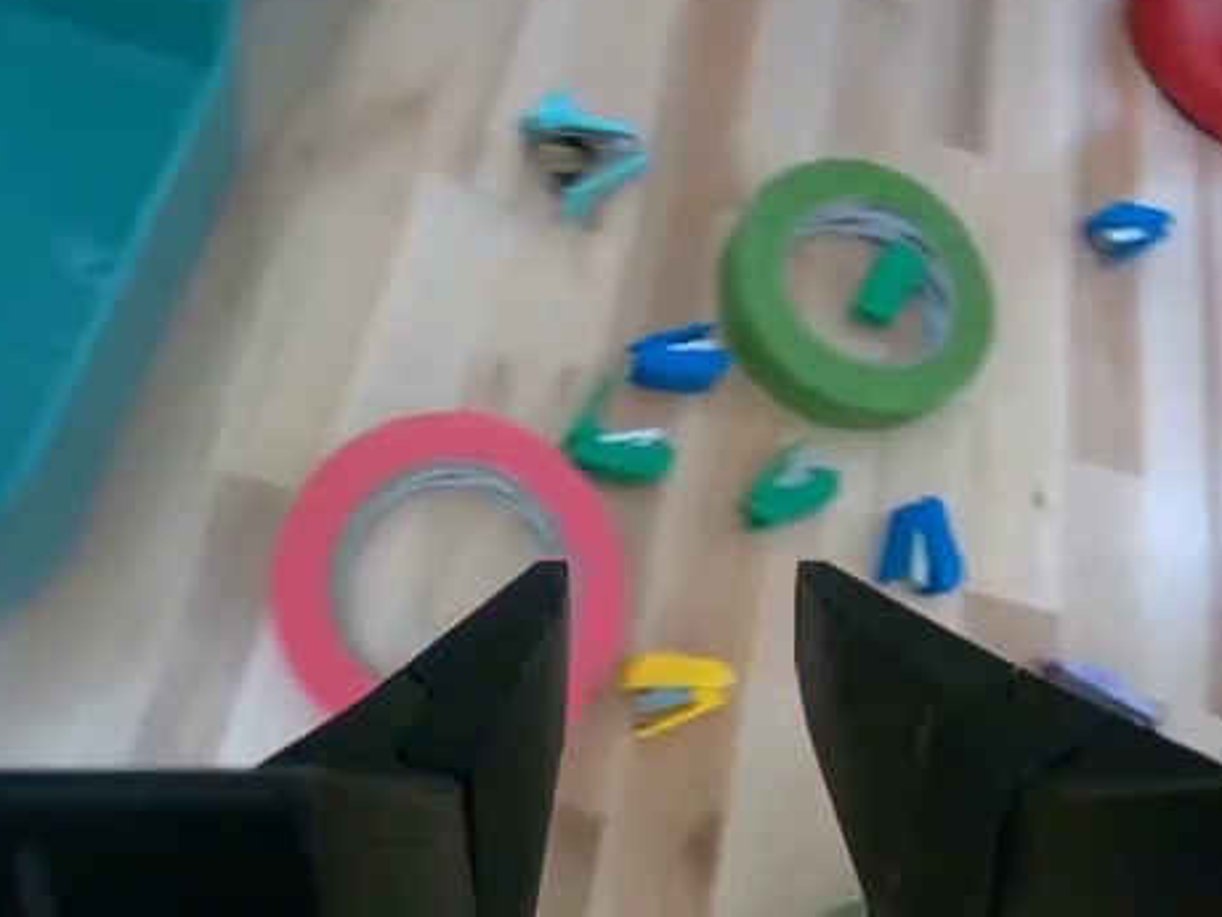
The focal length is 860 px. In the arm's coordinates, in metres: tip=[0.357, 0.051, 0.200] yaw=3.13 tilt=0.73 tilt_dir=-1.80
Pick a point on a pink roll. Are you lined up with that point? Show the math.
Pink roll: at (309, 578)
Where the gripper would land if lowered vertically: (527, 711)
Gap right in the image ~ -0.074 m
Gap up in the image ~ 0.039 m
Image right, in the arm's axes = (cos(yaw), sin(yaw)) = (cos(3.13), sin(3.13)) = (-1.000, 0.012)
Image up, in the arm's axes = (-sin(yaw), cos(yaw)) = (-0.012, -1.000)
Move = gap right * image right + gap up * image up = -0.074 * (-1.000, 0.012) + 0.039 * (-0.012, -1.000) = (0.074, -0.040) m
New position = tip + move = (0.357, 0.051) + (0.074, -0.040) = (0.431, 0.011) m
Distance to move = sqrt(0.074**2 + (-0.040)**2) = 0.084 m
Lined up (within 0.02 m)? 0.084 >= 0.02, so no
